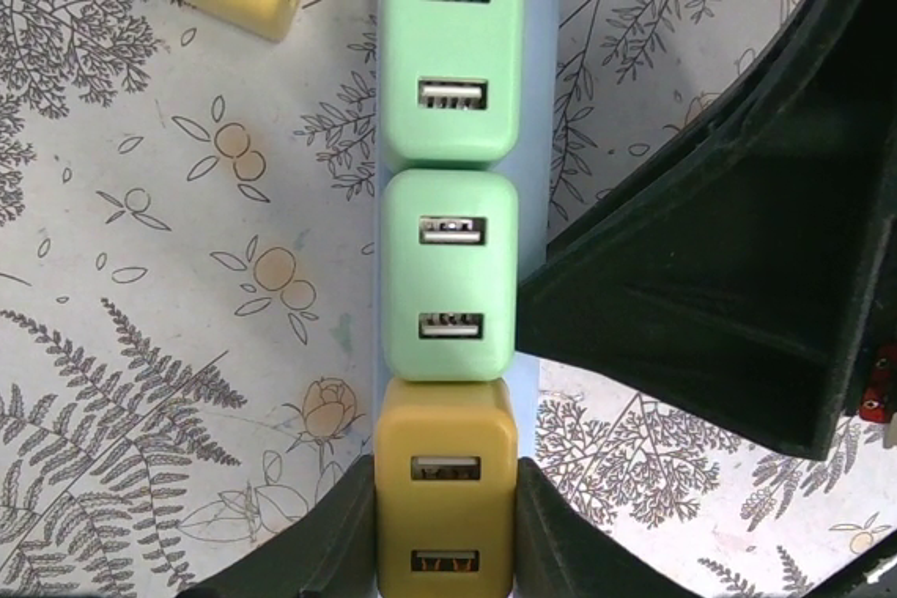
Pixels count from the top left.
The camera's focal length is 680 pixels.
How much length does the teal plug seen at [449, 208] have?

Estimated 3.9 cm.

is the teal plug seen at [449, 208] over 4.6 cm wide
Write 1 for yes and 0 for no.

0

what is distance of the teal plug seen at [449, 208] to the camera

12.5 cm.

